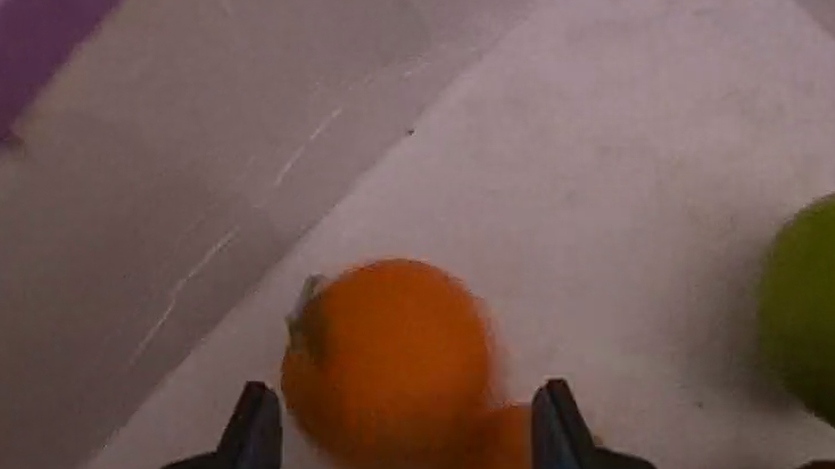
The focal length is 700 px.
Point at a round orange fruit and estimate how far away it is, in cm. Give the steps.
Position in the image: (389, 351)
Opposite edges: (282, 367), (494, 367)
Size in pixels = 494 - 282 = 212 px
Actual size ≈ 4.3 cm
Depth = focal length · actual size / size in pixels = 700 · 4.3 / 212 = 14.2 cm
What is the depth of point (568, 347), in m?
0.17
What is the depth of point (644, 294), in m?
0.17
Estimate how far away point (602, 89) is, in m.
0.18
